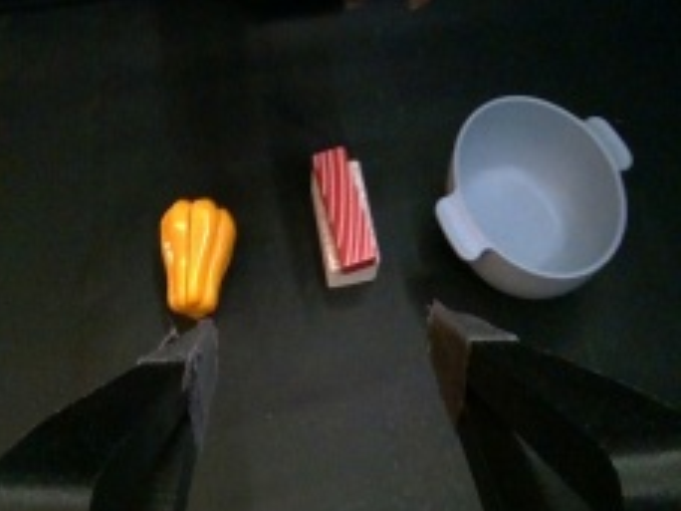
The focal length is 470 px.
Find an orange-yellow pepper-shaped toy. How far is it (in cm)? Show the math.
Position in the image: (192, 252)
Opposite edges: (162, 258), (231, 258)
Apparent size = 231 − 162 = 69 px
True size ≈ 4.4 cm
Distance = focal length × true size / apparent size = 470 × 4.4 / 69 = 30.0 cm
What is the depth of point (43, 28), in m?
0.43
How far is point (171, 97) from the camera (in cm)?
40.5
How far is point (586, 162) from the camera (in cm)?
33.9
